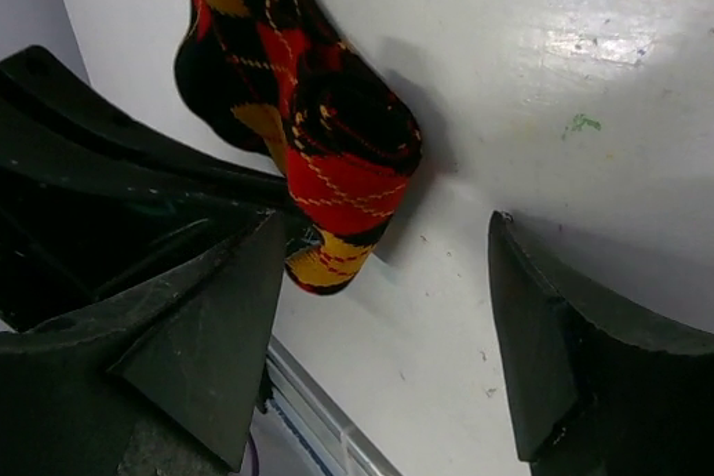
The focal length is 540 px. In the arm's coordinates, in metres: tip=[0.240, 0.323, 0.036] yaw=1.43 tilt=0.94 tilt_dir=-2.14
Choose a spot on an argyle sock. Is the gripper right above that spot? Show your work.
Argyle sock: pixel (269, 75)
Going straight down, the gripper lands at: (450, 198)
Offset right in the picture ≈ -0.084 m
Offset up in the picture ≈ 0.017 m
Picture right, in the arm's axes = (cos(yaw), sin(yaw)) = (cos(1.43), sin(1.43)) = (0.140, 0.990)
Picture up, in the arm's axes = (-sin(yaw), cos(yaw)) = (-0.990, 0.140)
Move = offset right × picture right + offset up × picture up = -0.084 × (0.140, 0.990) + 0.017 × (-0.990, 0.140) = (-0.029, -0.081) m
Target = tip + move = (0.240, 0.323) + (-0.029, -0.081) = (0.211, 0.242) m
Length of the move = √((-0.029)² + (-0.081)²) = 0.086 m
Lined up (within 0.02 m)? 0.086 ≥ 0.02, so no
